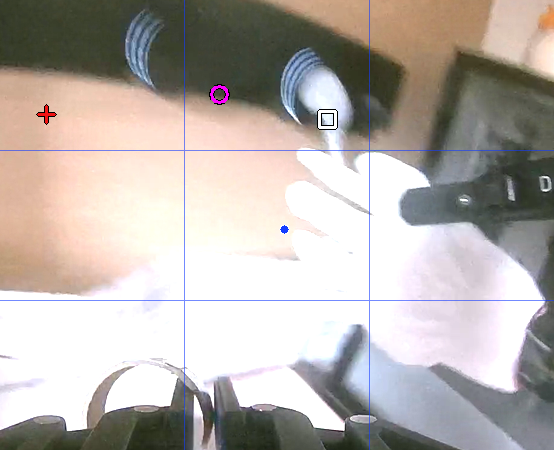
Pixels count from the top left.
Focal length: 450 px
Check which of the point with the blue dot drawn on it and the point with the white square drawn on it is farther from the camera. the point with the blue dot drawn on it
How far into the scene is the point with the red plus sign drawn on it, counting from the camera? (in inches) 10.5 inches
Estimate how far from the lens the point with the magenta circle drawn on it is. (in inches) 13.4 inches
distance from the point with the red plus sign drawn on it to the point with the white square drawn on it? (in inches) 7.9 inches
